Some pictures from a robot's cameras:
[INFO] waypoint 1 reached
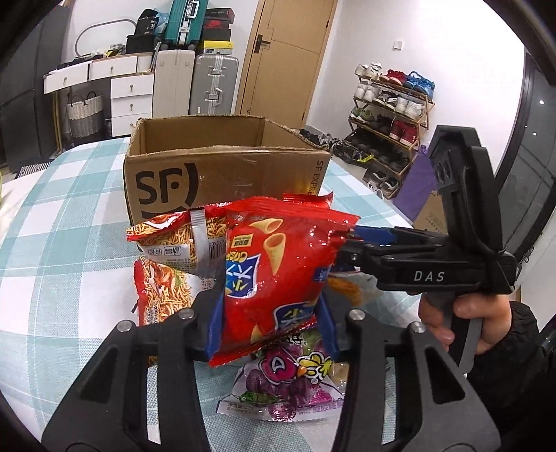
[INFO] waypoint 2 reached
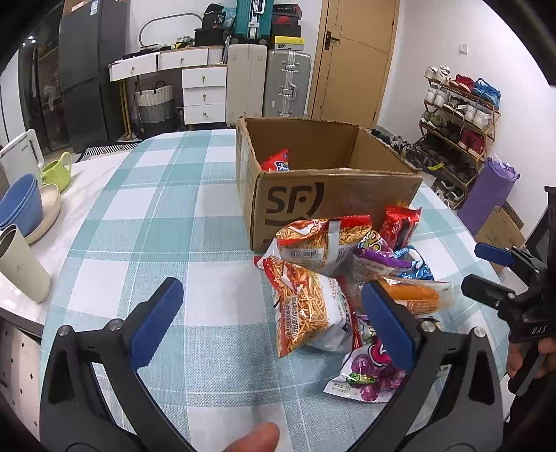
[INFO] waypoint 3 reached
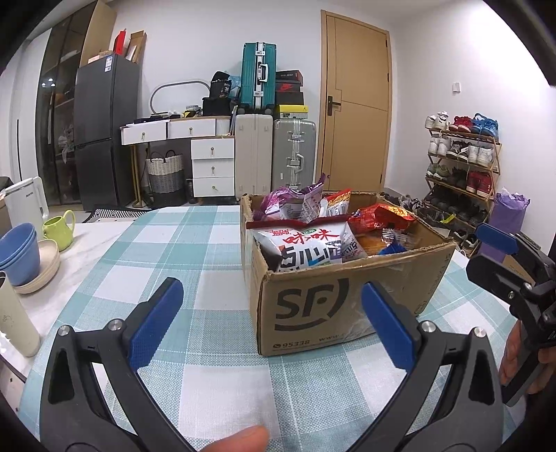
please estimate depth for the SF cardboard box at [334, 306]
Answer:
17.4 cm.
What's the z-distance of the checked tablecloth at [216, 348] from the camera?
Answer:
21.1 cm.
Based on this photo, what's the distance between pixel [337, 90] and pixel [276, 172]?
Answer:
182.6 cm.
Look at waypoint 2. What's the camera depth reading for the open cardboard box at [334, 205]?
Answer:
25.2 cm.
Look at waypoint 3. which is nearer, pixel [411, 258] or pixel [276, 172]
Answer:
Pixel [411, 258].
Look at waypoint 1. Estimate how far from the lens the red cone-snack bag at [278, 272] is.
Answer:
9.5 cm.
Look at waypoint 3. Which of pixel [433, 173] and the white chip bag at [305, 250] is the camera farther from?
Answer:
Pixel [433, 173].
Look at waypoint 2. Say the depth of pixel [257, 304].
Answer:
24.3 cm.
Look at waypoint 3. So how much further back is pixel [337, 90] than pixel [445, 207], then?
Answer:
80.7 cm.
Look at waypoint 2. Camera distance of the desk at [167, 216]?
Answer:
34.7 cm.
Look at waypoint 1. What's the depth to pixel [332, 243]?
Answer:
9.4 cm.
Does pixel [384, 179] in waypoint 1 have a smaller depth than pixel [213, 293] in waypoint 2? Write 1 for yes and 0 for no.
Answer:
0
